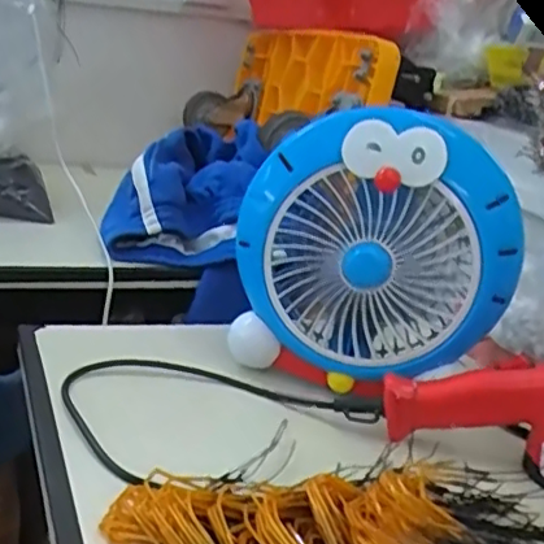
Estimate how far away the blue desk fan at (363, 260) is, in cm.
66.5
